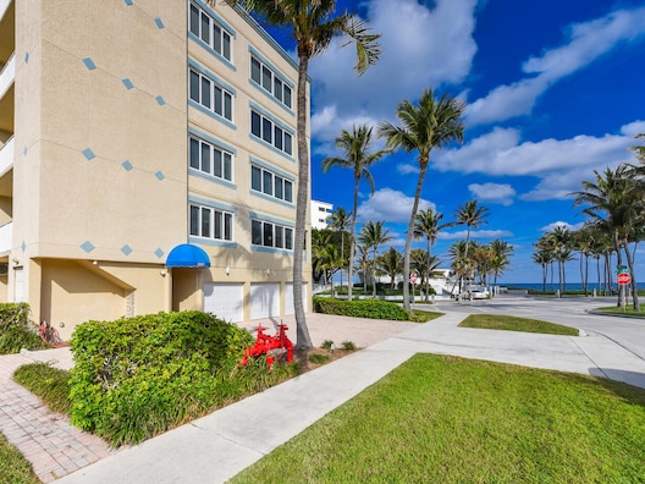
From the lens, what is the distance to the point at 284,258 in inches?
806

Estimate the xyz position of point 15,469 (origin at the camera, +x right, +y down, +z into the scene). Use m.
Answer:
(-3.55, 2.63, 3.62)

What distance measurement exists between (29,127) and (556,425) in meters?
15.2

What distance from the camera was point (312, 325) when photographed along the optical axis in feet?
52.8

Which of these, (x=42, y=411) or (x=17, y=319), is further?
(x=17, y=319)

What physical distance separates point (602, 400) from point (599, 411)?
0.72 meters

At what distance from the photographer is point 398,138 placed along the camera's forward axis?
20.0 m

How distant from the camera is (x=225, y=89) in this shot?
16.8 meters

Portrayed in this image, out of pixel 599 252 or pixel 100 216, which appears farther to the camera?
pixel 599 252

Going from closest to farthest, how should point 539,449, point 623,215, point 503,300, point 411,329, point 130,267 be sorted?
1. point 539,449
2. point 130,267
3. point 411,329
4. point 623,215
5. point 503,300

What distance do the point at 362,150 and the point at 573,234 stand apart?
4614 centimetres

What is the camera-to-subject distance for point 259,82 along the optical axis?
19.5m

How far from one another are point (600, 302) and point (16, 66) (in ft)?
172

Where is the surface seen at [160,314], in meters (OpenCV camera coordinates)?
(-2.71, 1.21, 5.41)

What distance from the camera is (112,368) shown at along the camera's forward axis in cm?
466

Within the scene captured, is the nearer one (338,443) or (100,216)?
(338,443)

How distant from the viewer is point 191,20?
50.1 feet

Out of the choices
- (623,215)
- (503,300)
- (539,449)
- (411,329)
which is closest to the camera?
(539,449)

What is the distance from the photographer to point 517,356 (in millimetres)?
9991

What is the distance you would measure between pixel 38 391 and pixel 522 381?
972cm

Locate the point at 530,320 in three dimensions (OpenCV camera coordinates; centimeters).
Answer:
(1075, 411, 1824)

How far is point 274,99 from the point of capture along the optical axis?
20.6 metres

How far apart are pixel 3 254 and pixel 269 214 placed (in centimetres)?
1184
